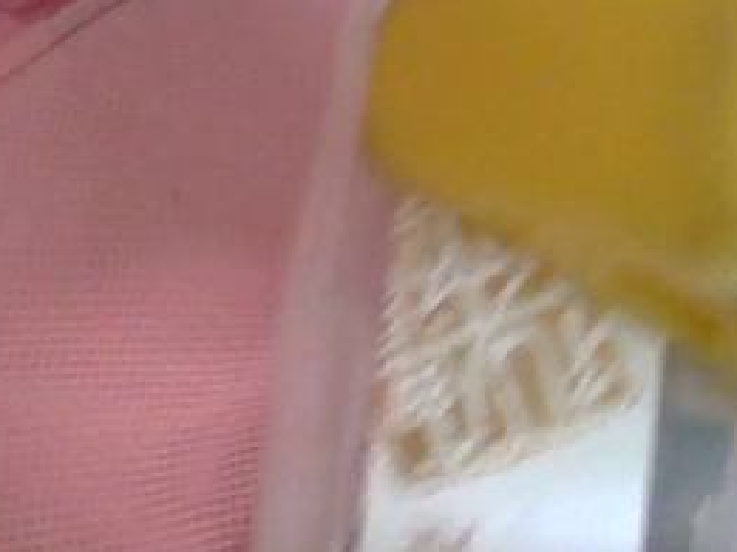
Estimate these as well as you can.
| 3D distance between the surface at column 452, row 176 and the surface at column 627, row 225 (inches) | 0.7 |
| measured depth of the surface at column 435, row 236 (inches) | 3.6 |
| camera-to-surface at column 452, row 176 distance (inches) | 3.4 |
| Euclidean the surface at column 435, row 236–the surface at column 7, row 536 (inches) | 3.7 |
